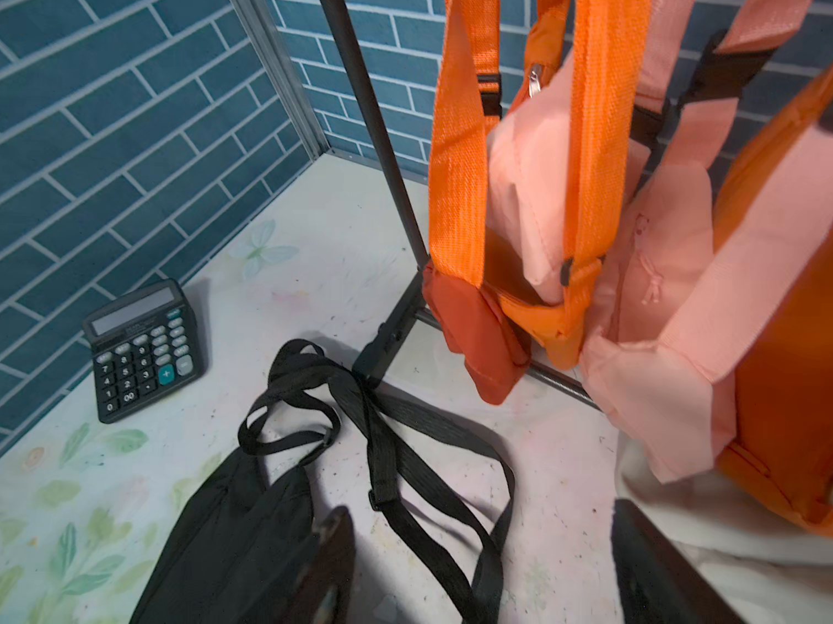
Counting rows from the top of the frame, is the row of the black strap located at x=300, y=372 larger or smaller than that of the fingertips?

smaller

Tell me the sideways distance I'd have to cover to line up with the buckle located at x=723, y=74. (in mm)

162 millimeters to the right

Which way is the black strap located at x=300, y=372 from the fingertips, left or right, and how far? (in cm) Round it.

18 centimeters to the left

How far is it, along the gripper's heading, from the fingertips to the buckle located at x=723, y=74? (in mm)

about 220 millimeters

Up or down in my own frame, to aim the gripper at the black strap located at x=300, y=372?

down

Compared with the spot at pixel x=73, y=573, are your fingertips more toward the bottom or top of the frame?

top

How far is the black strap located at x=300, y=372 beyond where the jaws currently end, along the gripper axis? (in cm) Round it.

about 25 centimeters

